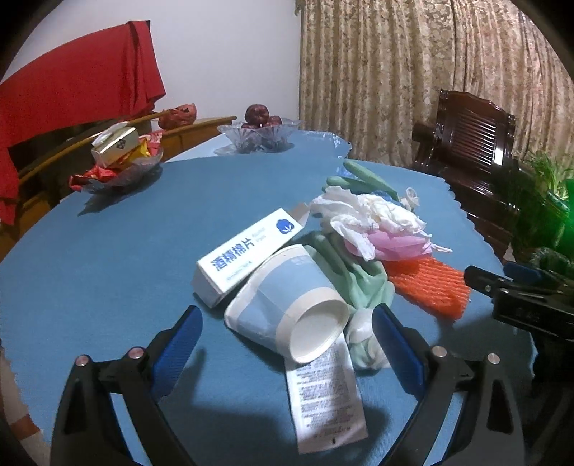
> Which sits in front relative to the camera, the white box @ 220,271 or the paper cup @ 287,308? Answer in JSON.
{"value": "paper cup"}
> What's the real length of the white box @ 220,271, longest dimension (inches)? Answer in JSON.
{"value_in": 4.5}
